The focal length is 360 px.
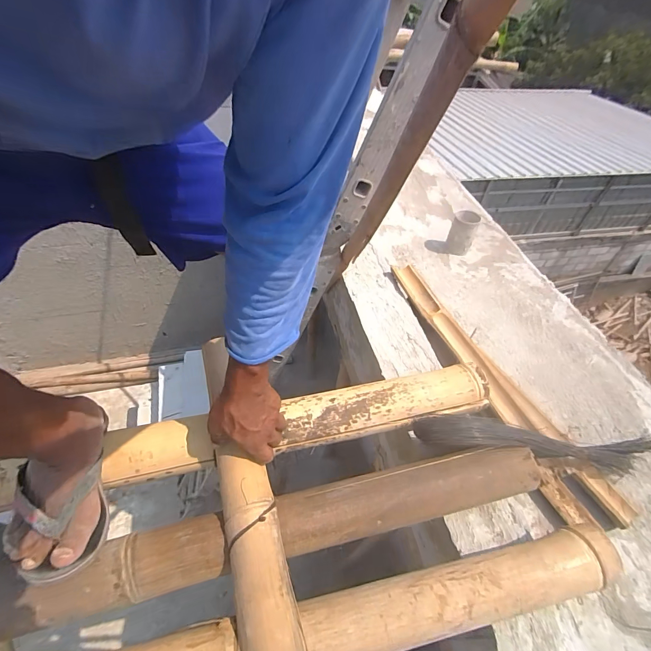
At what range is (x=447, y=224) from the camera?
1198mm

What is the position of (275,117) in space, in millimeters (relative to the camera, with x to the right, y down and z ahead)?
(-33, -135, 244)

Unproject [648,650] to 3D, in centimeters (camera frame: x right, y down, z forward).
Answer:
(45.7, 46.1, 48.2)

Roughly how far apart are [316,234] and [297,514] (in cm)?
35.3

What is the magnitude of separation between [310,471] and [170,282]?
1.61 metres

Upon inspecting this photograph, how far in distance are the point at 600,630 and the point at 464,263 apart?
83.5 cm

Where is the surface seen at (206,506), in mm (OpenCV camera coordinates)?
(-565, 860, 1643)

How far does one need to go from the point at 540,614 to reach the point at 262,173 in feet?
2.07

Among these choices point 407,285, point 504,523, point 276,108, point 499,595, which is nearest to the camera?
point 276,108

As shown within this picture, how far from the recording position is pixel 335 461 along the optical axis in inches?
92.26

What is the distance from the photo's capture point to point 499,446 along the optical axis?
0.52 m

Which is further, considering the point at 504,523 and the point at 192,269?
the point at 192,269

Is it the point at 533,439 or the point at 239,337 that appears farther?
the point at 533,439

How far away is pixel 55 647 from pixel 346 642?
2.36 m

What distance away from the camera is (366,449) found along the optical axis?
2401 mm

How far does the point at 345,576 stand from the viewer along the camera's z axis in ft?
6.70

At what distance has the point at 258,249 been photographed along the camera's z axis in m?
0.34

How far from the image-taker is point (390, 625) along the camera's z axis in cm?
38.3

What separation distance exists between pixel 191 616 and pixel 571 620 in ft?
7.40

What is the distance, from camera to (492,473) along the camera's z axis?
1.639ft

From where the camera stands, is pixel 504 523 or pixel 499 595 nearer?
pixel 499 595

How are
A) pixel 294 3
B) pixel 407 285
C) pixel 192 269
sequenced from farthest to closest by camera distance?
pixel 192 269, pixel 407 285, pixel 294 3

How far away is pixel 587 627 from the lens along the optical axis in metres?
0.49
